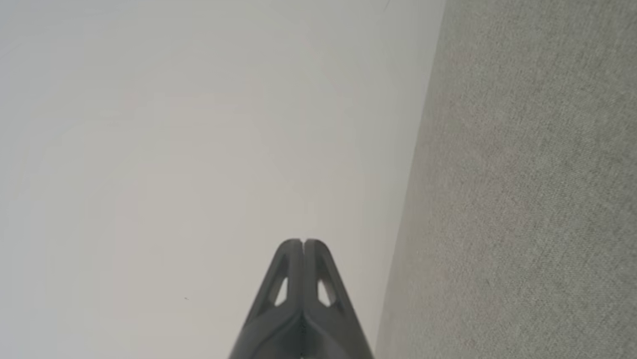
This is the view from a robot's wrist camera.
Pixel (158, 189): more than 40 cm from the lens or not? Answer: yep
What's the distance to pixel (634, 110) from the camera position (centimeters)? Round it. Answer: 15 cm
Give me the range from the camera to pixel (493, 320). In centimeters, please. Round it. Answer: 24 cm
